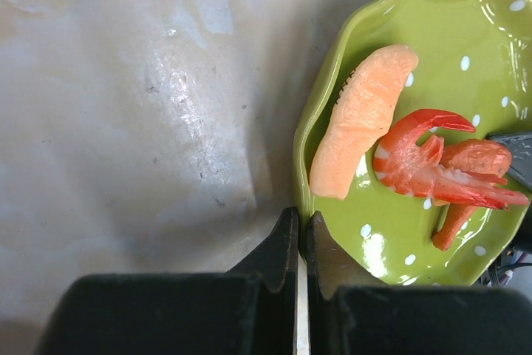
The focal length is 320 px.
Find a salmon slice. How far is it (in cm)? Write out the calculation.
Pixel: (362, 114)
Edge pixels: (326, 197), (393, 45)
Apparent size = sqrt((393 - 326)^2 + (197 - 45)^2) = 166 px
Physical size ≈ 7.0 cm
Distance from the camera = focal length * physical size / apparent size = 320 * 7.0 / 166 = 13.5 cm
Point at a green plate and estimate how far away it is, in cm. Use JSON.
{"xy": [484, 77], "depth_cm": 19.1}
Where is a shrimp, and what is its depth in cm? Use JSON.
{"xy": [410, 171], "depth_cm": 15.5}
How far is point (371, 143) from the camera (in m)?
0.141
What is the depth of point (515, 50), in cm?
19.0
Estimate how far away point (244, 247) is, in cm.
14.3
